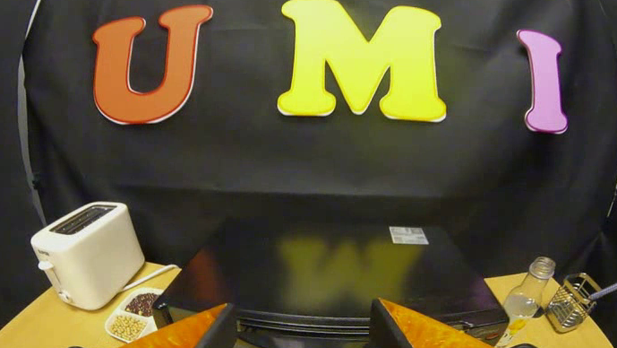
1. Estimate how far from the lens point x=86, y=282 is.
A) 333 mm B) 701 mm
A
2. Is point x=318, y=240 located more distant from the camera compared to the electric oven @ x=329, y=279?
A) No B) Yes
B
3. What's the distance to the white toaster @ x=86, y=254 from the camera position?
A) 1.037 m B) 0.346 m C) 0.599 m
B
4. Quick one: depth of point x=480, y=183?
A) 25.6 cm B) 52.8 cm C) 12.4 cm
B
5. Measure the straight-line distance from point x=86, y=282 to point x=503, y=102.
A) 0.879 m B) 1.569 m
A
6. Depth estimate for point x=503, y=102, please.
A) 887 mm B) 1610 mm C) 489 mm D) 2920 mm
C
